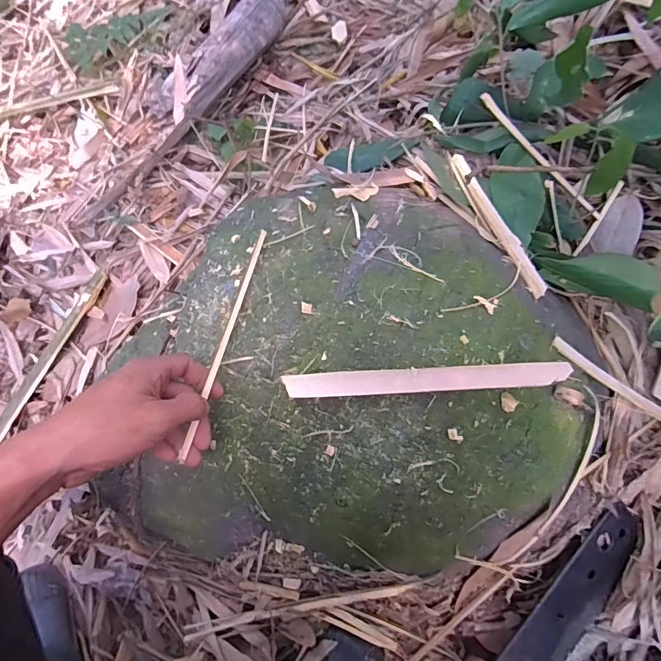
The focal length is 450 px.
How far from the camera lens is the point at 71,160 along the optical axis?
37.50 inches

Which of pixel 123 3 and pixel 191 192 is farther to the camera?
pixel 123 3

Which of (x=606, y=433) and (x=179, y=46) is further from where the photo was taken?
(x=179, y=46)

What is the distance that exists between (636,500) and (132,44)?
122.8cm

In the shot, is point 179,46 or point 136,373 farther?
point 179,46

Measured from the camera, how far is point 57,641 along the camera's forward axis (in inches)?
21.06

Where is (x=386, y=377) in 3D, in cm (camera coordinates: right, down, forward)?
(4.8, 4.0, 37.8)

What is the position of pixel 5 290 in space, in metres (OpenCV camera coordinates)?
(-0.619, -0.076, 0.850)

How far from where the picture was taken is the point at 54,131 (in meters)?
1.01

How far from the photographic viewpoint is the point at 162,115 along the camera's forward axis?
2.964ft

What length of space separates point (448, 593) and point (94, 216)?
85.2 centimetres

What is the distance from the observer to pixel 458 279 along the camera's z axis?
0.43 metres

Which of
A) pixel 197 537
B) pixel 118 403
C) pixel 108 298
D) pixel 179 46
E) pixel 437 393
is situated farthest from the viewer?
pixel 179 46

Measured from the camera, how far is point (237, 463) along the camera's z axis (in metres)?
0.42

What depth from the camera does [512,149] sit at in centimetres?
52.8

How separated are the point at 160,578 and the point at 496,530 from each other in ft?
1.26

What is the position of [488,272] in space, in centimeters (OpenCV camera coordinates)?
(15.4, -5.6, 43.7)

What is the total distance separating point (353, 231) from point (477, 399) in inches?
8.17

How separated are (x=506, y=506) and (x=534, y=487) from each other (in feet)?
0.10

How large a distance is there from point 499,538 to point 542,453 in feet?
0.34

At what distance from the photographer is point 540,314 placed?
1.415 ft

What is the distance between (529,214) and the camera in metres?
0.48

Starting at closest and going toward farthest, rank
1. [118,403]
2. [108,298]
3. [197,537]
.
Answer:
[118,403] → [197,537] → [108,298]
